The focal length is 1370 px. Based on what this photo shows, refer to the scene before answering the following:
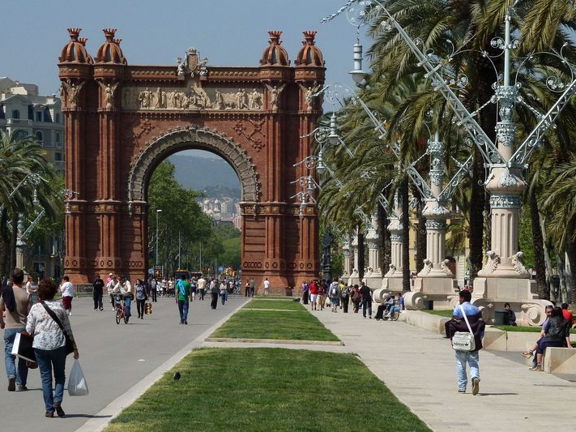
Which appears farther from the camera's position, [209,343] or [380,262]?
[380,262]

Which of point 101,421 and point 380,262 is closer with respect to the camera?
point 101,421

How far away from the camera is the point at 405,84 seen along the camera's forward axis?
5279 cm

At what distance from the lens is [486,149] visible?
34911mm

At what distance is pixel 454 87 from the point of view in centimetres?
4019

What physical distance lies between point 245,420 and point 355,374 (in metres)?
7.42

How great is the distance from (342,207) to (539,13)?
4388 cm

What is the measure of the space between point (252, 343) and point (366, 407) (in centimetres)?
1451

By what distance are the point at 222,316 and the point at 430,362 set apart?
25059mm

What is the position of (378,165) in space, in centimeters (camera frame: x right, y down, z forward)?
(378, -209, 5697)

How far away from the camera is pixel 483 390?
2077 cm

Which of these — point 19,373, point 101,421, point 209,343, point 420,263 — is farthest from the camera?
point 420,263

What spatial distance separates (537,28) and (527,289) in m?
9.71

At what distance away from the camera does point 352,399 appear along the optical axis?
1827 cm

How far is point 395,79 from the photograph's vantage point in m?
40.8

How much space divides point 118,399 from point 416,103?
75.6ft

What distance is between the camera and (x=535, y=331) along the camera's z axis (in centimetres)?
3077

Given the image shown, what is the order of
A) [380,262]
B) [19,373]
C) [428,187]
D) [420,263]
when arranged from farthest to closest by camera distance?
[380,262]
[420,263]
[428,187]
[19,373]

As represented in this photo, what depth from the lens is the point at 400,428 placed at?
1517 cm

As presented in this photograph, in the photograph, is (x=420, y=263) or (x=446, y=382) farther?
(x=420, y=263)

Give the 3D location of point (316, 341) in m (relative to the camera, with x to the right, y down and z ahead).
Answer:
(0.67, 2.97, 32.38)

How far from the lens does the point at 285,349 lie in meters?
28.7

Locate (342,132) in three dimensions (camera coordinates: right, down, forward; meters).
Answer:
(2.79, -4.29, 70.38)
